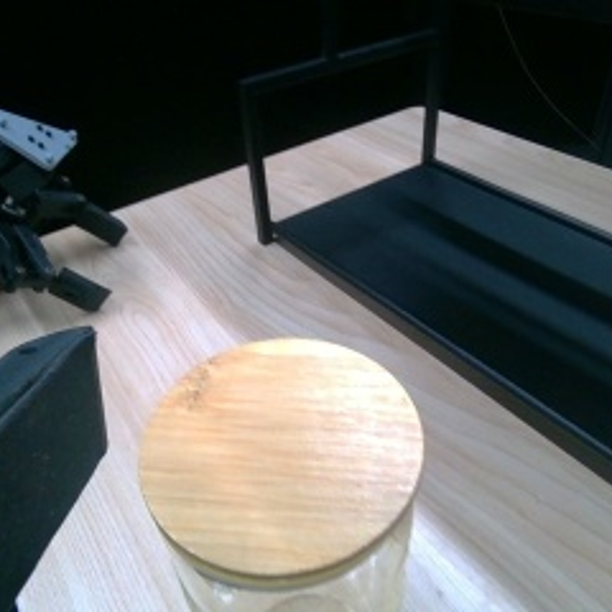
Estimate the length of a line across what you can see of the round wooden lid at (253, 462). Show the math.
True size ≈ 6.5 cm
Opposite edges: (141, 462), (422, 462)
Size in pixels = 422 − 141 = 281 px
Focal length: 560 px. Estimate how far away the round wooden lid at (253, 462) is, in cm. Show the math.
Depth = focal length × true size ÷ size in pixels = 560 × 6.5 ÷ 281 = 13.0 cm
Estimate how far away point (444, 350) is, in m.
0.350
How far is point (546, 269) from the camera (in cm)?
40.9
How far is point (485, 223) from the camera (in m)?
0.466
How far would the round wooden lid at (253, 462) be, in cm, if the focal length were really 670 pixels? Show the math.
Depth = focal length × true size ÷ size in pixels = 670 × 6.5 ÷ 281 = 15.5 cm
